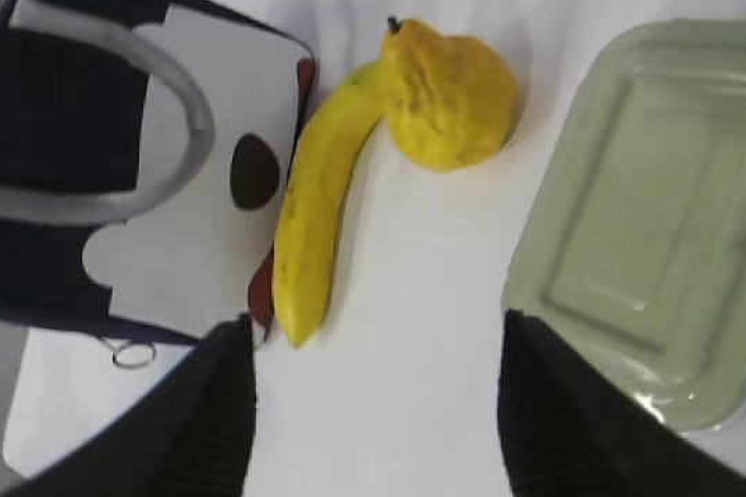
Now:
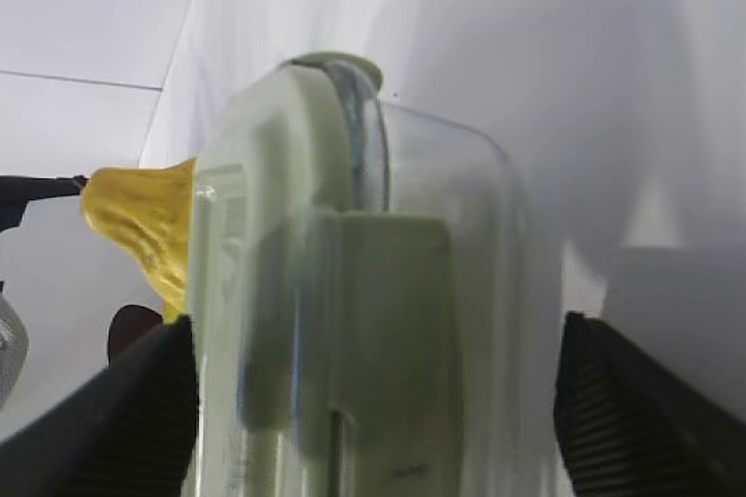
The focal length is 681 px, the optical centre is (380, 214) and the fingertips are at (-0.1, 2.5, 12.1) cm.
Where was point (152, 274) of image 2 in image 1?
[415, 117]
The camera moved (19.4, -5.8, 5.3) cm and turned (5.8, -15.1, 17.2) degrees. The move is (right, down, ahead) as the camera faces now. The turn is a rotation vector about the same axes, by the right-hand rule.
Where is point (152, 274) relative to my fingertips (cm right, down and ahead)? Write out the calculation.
Match in image 1: (415, 117)
Lens distortion: small
Corrected for the turn = (415, 117) rotated by (-5.8, 15.1, -17.2) degrees = (576, 149)
Parallax in x = 576 - 152 = 424 px
Pixels from centre = 576 - 380 = 196 px
Depth = (focal length · move right - pixels from centre · move ahead) / parallax = (681 · 19.4 - 196 · 5.3) / 424 = (13211.4 - 1038.8) / 424 = 12172.6 / 424 = 28.7 cm
Right of the camera = (x - centre x) · depth / focal length = (152 - 380) · 28.7 / 681 = -9.6 cm
Down from the camera = (y - centre y) · depth / focal length = (274 - 214) · 28.7 / 681 = 2.5 cm
From the fingertips = (right, down, depth) - fingertips = (-9.6, 2.5, 28.7) - (-0.1, 2.5, 12.1) = (-9.5, 0.0, 16.6) cm
Between the fingers? no
